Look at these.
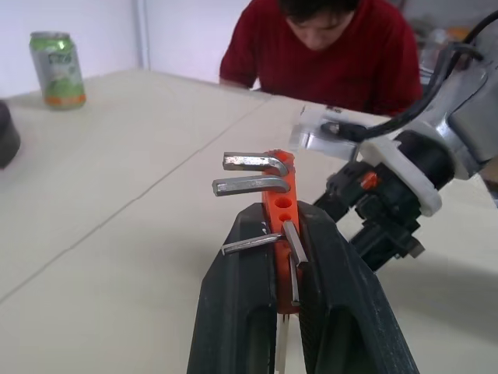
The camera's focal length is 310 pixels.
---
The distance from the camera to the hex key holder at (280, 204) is 8 cm.
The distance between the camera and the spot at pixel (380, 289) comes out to 6 cm.
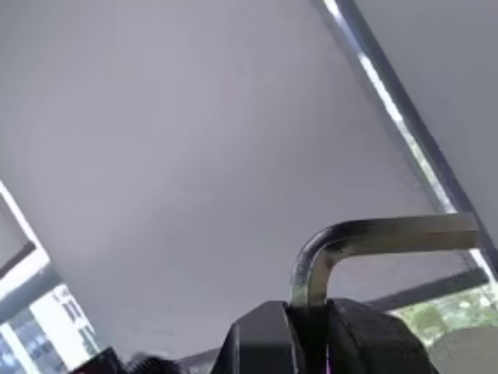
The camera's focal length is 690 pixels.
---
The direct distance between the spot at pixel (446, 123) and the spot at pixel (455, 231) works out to 83 cm.
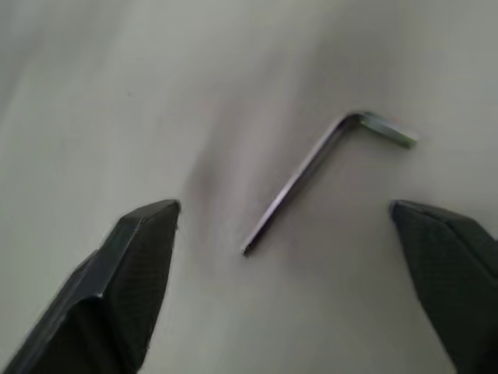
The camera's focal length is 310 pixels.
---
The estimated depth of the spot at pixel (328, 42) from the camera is 12 cm.
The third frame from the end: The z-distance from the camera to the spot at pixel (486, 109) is 18 cm.
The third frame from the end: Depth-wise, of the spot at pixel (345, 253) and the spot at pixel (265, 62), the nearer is the spot at pixel (345, 253).
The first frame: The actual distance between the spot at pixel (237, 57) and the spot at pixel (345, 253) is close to 94 cm.
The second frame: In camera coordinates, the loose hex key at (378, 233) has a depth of 10 cm.
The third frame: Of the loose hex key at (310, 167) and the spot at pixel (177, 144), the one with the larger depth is the spot at pixel (177, 144).
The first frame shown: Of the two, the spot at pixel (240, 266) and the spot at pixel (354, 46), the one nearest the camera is the spot at pixel (240, 266).
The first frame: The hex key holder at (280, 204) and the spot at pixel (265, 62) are 87 cm apart.
